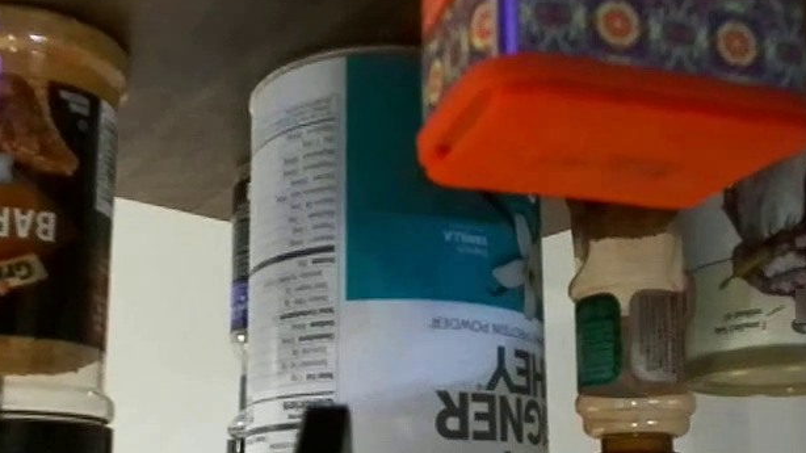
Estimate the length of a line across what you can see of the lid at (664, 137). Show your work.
Real size: about 6.7 cm
Endpoints: (431, 113), (797, 152)
Apparent size = sqrt((797 - 431)^2 + (152 - 113)^2) = 368 px
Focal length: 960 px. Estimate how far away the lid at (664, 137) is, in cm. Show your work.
Distance = focal length * real size / apparent size = 960 * 6.7 / 368 = 17.5 cm
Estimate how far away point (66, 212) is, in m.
0.27
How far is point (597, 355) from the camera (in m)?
0.35
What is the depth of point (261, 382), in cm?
29.7
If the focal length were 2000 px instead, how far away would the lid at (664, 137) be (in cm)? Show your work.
Distance = focal length * real size / apparent size = 2000 * 6.7 / 368 = 36.4 cm
